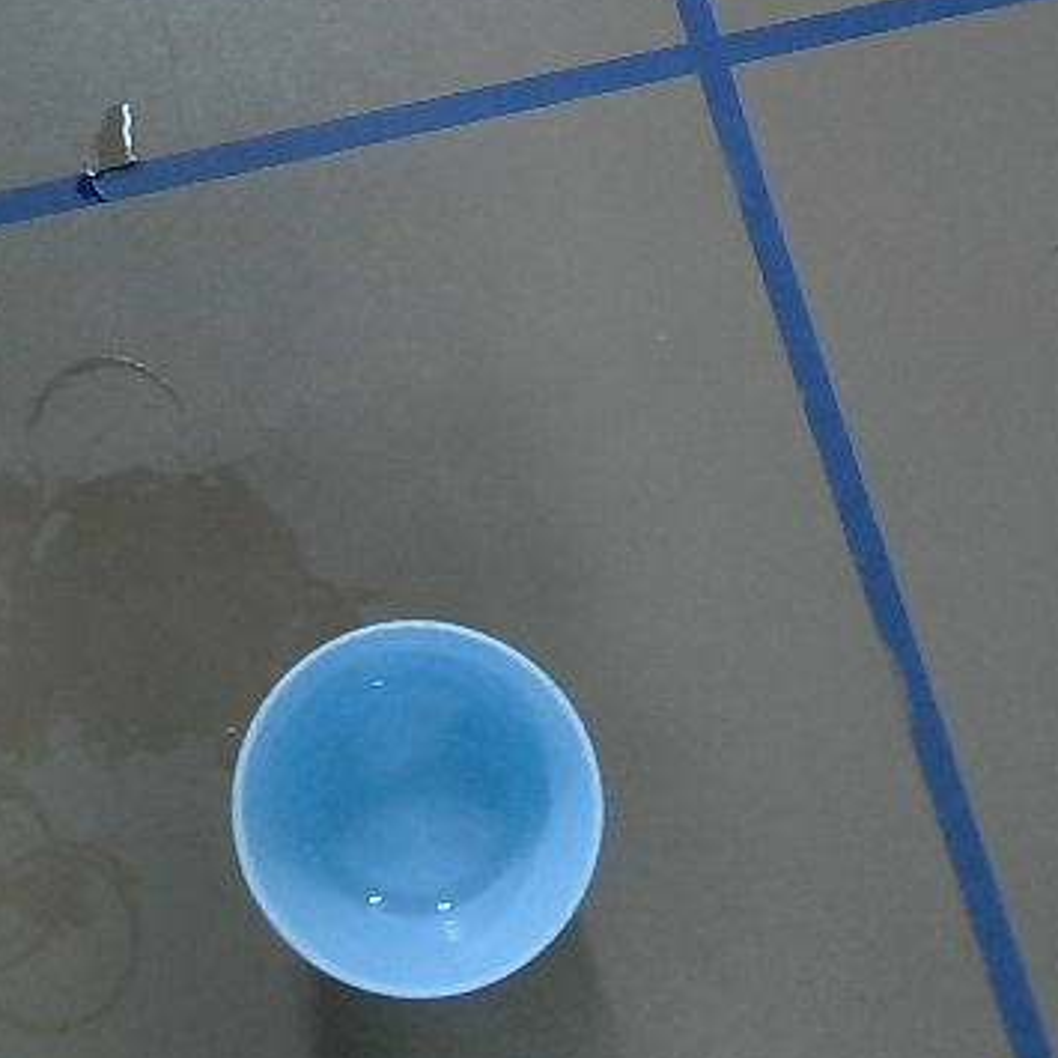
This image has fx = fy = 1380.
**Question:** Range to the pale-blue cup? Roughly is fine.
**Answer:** It's roughly 36 centimeters from the lens.

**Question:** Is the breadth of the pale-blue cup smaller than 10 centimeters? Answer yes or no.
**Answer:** yes

